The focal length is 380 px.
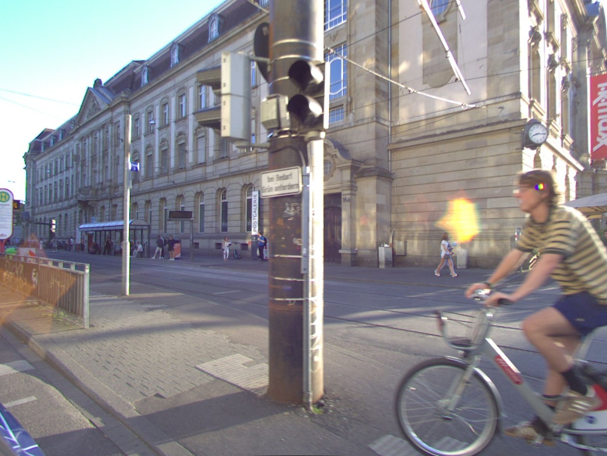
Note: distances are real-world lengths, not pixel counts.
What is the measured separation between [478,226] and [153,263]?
20.6 meters

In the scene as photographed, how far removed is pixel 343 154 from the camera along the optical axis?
66.6 ft

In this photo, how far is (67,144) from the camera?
58988 mm

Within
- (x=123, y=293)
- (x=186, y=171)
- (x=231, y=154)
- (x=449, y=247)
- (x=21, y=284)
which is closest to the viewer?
(x=21, y=284)

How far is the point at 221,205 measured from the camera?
31.0m

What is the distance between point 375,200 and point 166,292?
458 inches

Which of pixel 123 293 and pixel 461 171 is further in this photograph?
pixel 461 171

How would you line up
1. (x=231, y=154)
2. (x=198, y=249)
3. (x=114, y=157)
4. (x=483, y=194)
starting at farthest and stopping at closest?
1. (x=114, y=157)
2. (x=198, y=249)
3. (x=231, y=154)
4. (x=483, y=194)

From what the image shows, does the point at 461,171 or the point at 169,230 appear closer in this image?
the point at 461,171

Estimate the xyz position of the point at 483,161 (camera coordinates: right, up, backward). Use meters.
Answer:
(8.18, 2.92, -17.31)

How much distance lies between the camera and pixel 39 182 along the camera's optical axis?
240 ft

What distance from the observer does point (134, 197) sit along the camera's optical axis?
41133 millimetres

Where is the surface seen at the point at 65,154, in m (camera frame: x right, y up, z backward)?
(-38.68, 11.60, -61.03)

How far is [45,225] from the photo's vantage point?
2625 inches

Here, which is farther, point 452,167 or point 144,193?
point 144,193

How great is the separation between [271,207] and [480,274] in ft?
49.6

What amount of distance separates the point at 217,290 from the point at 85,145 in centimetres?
5070

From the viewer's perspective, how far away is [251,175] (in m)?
27.4

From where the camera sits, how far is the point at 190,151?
33770mm

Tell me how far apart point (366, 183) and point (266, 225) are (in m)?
8.92

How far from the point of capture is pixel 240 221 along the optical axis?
28430 mm

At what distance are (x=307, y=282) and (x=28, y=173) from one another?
8708 cm

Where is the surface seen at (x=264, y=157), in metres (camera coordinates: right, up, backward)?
(-2.75, 4.80, -26.69)
